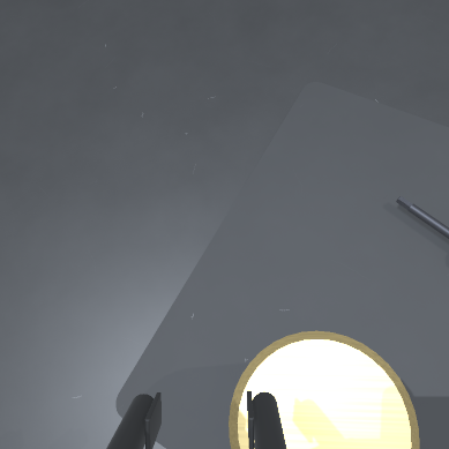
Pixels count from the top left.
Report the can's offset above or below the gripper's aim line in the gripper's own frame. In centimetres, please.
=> down by 2.0 cm
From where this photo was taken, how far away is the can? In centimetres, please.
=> approximately 17.3 cm
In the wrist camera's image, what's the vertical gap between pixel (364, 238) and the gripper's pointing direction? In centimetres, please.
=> up by 3.8 cm
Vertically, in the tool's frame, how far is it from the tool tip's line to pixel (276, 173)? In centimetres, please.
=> up by 8.6 cm
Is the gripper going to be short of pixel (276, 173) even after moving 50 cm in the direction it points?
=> no
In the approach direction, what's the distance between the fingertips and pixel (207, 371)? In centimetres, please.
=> approximately 16.0 cm
